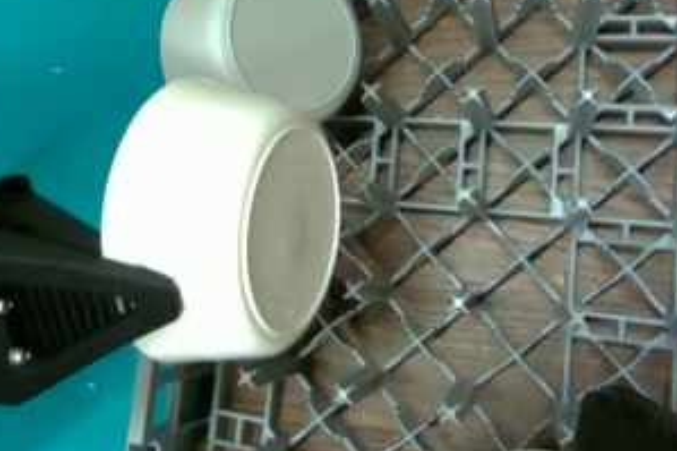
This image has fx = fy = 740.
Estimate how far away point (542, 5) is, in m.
0.44
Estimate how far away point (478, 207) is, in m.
0.42
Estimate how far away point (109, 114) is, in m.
0.55
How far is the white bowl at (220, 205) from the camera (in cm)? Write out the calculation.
Actual size: about 10.0 cm
Edge pixels: (220, 84), (220, 359)
Apparent size = 359 - 84 = 275 px
Depth = focal length * actual size / apparent size = 740 * 10.0 / 275 = 26.9 cm
